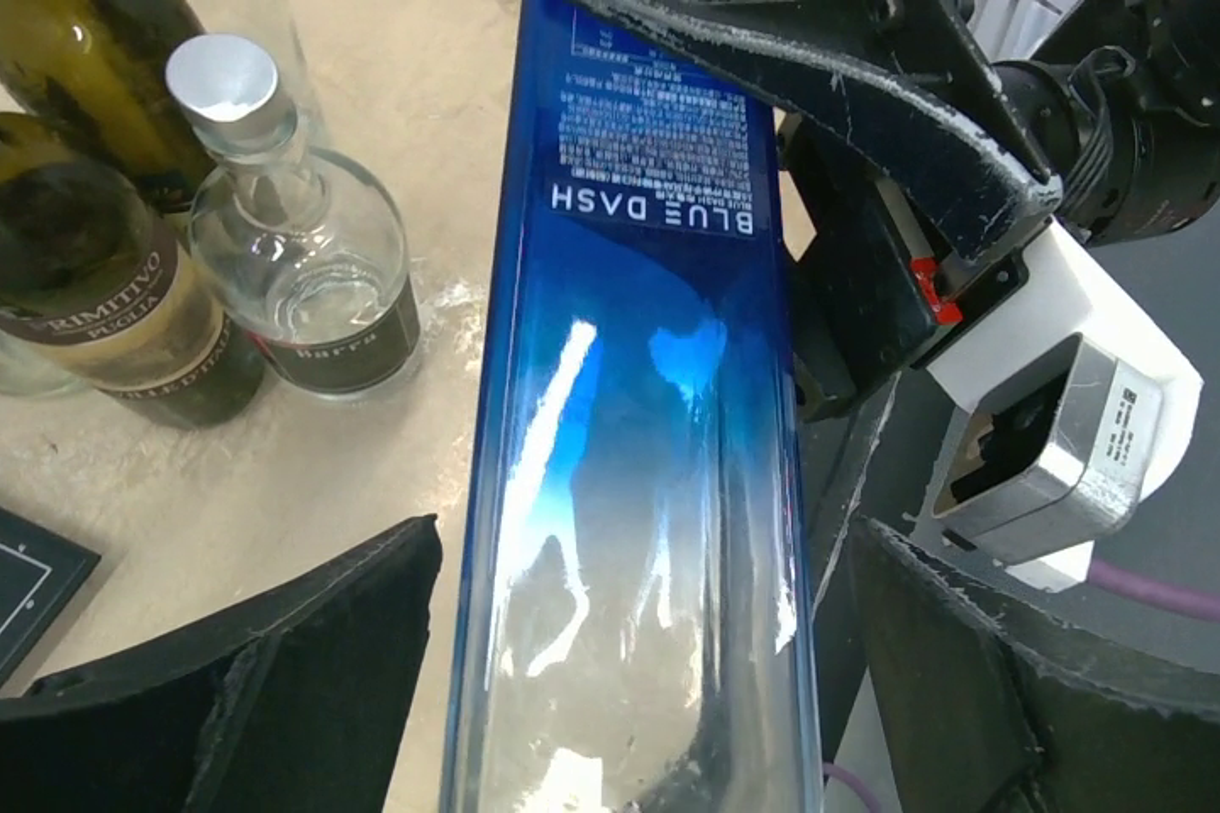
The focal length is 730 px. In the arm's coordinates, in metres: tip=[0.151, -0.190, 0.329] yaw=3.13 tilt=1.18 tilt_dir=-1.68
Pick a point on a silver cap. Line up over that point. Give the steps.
Silver cap: at (224, 83)
Going straight down, the gripper lands at: (643, 532)
Offset right in the picture ≈ -0.129 m
Offset up in the picture ≈ 0.153 m
Picture right, in the arm's axes = (cos(yaw), sin(yaw)) = (cos(3.13), sin(3.13)) = (-1.000, 0.012)
Picture up, in the arm's axes = (-sin(yaw), cos(yaw)) = (-0.012, -1.000)
Move = offset right * picture right + offset up * picture up = -0.129 * (-1.000, 0.012) + 0.153 * (-0.012, -1.000) = (0.127, -0.155) m
New position = tip + move = (0.151, -0.190) + (0.127, -0.155) = (0.278, -0.345) m
Distance to move = sqrt(0.127^2 + (-0.155)^2) = 0.200 m
Lined up before moving (within 0.02 m)? 0.200 >= 0.02, so no
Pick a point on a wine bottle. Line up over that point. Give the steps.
Wine bottle: at (75, 271)
Going straight down, the gripper lands at: (643, 532)
Offset right in the picture ≈ -0.188 m
Offset up in the picture ≈ 0.108 m
Picture right, in the arm's axes = (cos(yaw), sin(yaw)) = (cos(3.13), sin(3.13)) = (-1.000, 0.012)
Picture up, in the arm's axes = (-sin(yaw), cos(yaw)) = (-0.012, -1.000)
Move = offset right * picture right + offset up * picture up = -0.188 * (-1.000, 0.012) + 0.108 * (-0.012, -1.000) = (0.187, -0.110) m
New position = tip + move = (0.151, -0.190) + (0.187, -0.110) = (0.338, -0.300) m
Distance to move = sqrt(0.187^2 + (-0.110)^2) = 0.217 m
Lined up before moving (within 0.02 m)? 0.217 >= 0.02, so no
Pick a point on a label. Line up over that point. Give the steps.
Label: at (334, 368)
Going straight down, the gripper lands at: (643, 532)
Offset right in the picture ≈ -0.120 m
Offset up in the picture ≈ 0.117 m
Picture right, in the arm's axes = (cos(yaw), sin(yaw)) = (cos(3.13), sin(3.13)) = (-1.000, 0.012)
Picture up, in the arm's axes = (-sin(yaw), cos(yaw)) = (-0.012, -1.000)
Move = offset right * picture right + offset up * picture up = -0.120 * (-1.000, 0.012) + 0.117 * (-0.012, -1.000) = (0.119, -0.118) m
New position = tip + move = (0.151, -0.190) + (0.119, -0.118) = (0.270, -0.308) m
Distance to move = sqrt(0.119^2 + (-0.118)^2) = 0.168 m
Lined up before moving (within 0.02 m)? 0.168 >= 0.02, so no
